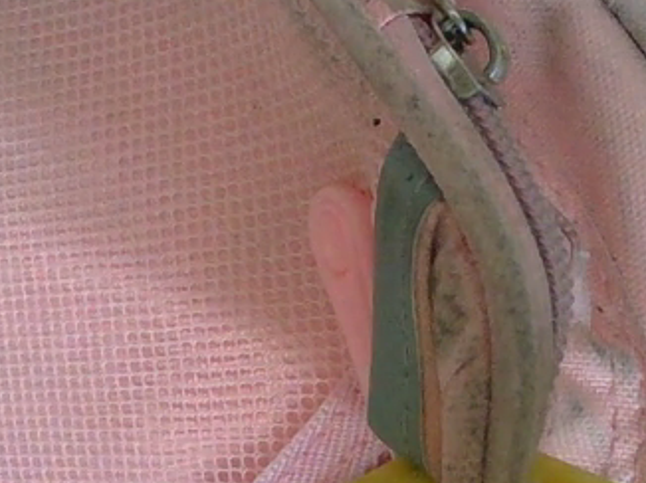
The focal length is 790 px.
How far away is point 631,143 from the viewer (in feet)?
0.484

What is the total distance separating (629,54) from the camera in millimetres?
148

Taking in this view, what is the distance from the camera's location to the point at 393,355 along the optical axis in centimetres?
11.7

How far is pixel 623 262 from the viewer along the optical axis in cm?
14.8
